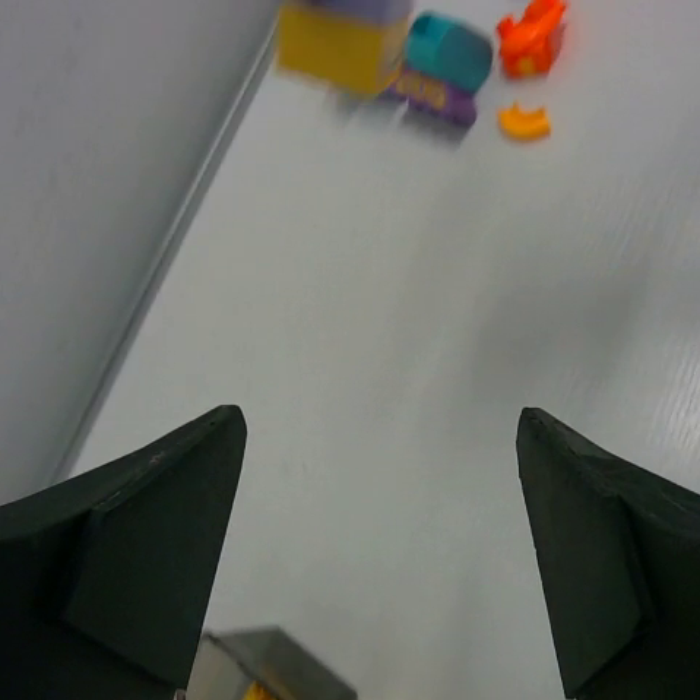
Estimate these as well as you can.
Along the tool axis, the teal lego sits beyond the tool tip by 12.5 inches.
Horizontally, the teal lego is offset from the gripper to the right.
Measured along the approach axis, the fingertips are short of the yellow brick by 3.7 inches.
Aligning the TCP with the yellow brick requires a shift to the left.
